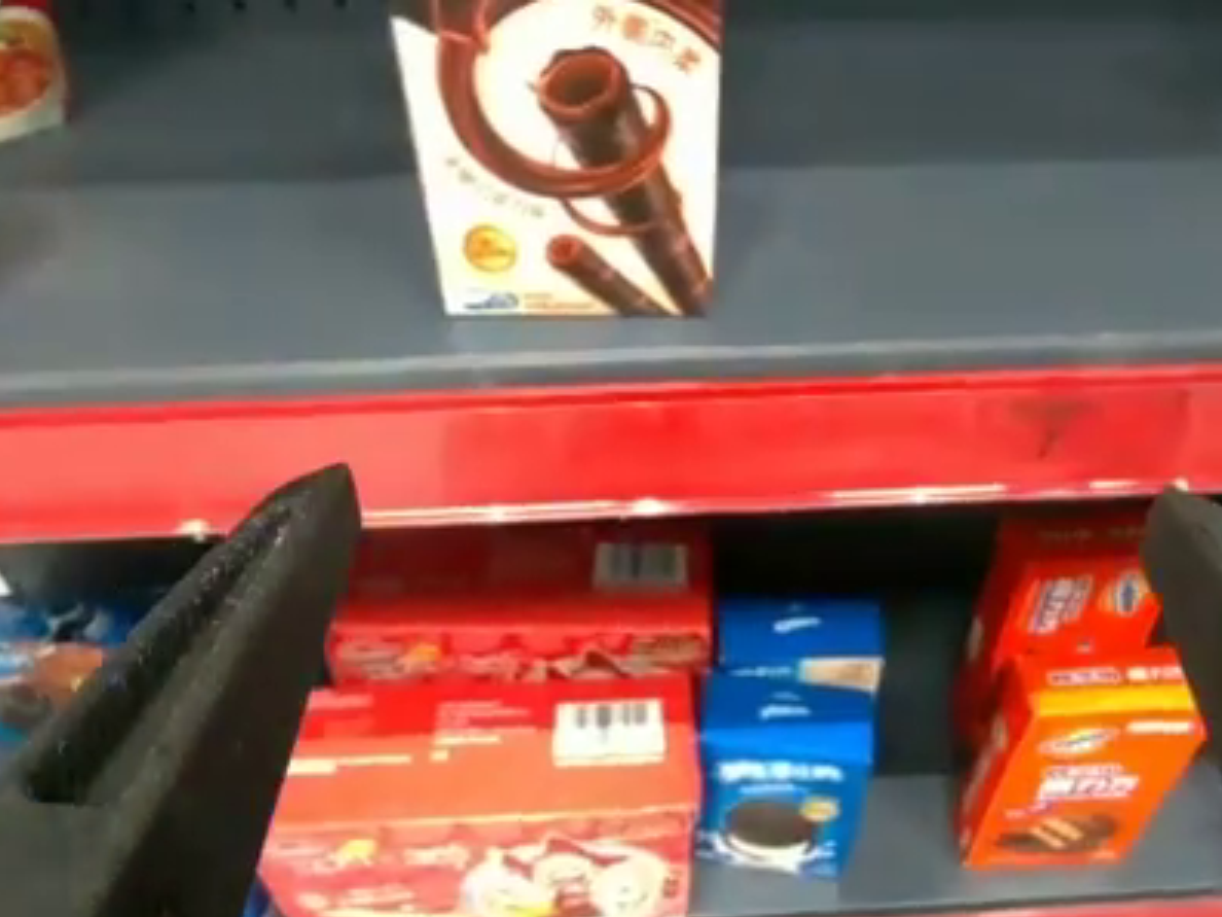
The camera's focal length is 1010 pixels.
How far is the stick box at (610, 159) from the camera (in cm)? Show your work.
True size ~ 8.5 cm
Endpoints: (418, 159), (717, 159)
Size in the image = 717 - 418 = 299 px
Distance = focal length * true size / size in the image = 1010 * 8.5 / 299 = 28.7 cm
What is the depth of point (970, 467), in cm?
28.8
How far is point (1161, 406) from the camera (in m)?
0.279
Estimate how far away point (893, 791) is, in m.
0.676
